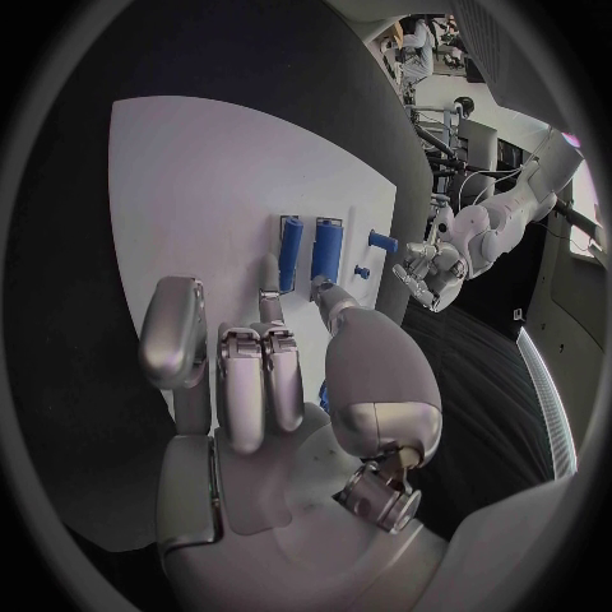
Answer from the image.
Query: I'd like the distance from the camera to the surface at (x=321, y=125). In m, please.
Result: about 0.131 metres
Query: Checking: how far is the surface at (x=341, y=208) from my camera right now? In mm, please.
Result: about 184 millimetres
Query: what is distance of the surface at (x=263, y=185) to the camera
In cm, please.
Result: about 11.7 centimetres
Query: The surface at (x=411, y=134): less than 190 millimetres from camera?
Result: no
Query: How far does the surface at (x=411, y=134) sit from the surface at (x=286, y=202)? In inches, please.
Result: about 15.3 inches
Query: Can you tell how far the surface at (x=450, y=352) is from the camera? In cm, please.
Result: about 109.2 centimetres
